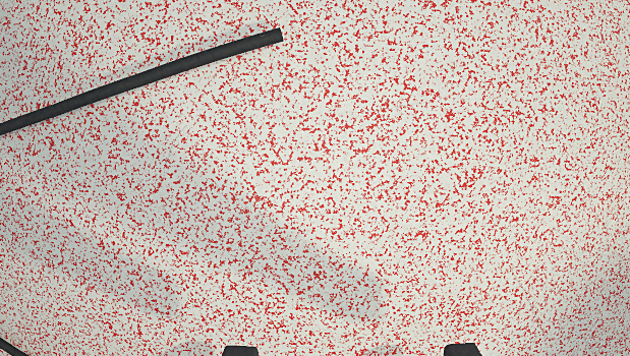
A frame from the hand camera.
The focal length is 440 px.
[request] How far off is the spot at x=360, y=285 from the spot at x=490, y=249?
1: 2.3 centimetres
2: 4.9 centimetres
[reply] 2
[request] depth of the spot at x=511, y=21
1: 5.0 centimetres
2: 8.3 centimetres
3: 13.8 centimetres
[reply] 3
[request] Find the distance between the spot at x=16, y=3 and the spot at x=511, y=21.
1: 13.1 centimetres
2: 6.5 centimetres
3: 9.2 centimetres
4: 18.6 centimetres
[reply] 4
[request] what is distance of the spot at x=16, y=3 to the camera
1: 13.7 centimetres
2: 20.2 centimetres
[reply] 1
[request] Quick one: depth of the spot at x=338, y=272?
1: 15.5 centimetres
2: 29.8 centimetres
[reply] 1
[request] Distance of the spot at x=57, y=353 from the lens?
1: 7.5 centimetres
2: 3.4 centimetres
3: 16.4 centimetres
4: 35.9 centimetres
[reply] 3
